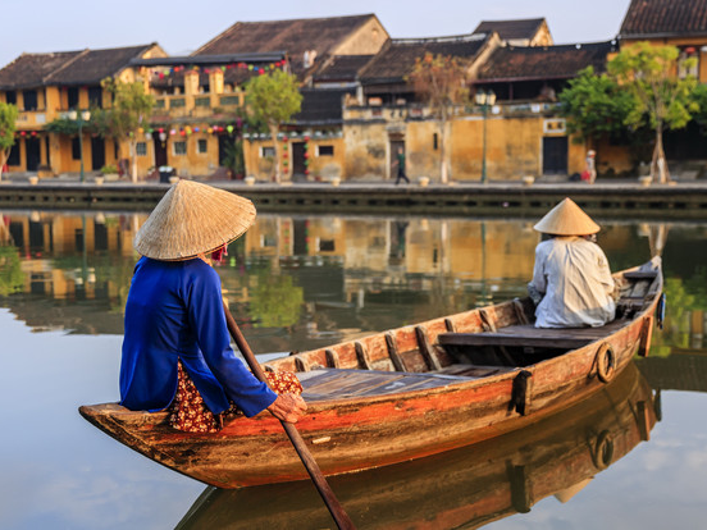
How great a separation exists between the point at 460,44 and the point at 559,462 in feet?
89.8

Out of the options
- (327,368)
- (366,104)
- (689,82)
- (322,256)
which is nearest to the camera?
(327,368)

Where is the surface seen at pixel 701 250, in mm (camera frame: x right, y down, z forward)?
(5202, -220, 14124)

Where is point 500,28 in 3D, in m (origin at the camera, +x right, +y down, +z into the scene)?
(5.61, -9.04, 36.39)

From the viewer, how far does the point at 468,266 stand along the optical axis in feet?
42.0

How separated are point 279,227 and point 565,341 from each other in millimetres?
13918

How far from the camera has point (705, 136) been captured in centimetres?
2667

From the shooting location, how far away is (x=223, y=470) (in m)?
4.27

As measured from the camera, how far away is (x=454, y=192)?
937 inches

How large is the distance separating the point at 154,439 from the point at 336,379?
128 cm

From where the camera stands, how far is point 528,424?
5.49 meters

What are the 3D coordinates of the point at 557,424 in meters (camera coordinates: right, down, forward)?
(1.23, 0.96, 5.73)

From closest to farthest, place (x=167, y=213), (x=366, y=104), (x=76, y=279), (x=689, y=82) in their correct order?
(x=167, y=213) < (x=76, y=279) < (x=689, y=82) < (x=366, y=104)

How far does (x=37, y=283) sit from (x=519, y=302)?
6.72 meters

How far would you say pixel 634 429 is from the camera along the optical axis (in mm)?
5714

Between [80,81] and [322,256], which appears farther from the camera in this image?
[80,81]

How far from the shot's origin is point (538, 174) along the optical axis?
94.0 feet

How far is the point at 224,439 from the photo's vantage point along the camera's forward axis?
413cm

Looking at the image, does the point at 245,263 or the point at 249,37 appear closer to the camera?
the point at 245,263

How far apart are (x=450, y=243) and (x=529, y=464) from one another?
10705mm

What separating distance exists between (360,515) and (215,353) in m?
1.18

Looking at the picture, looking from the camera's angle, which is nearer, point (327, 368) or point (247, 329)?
point (327, 368)

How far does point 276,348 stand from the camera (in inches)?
300
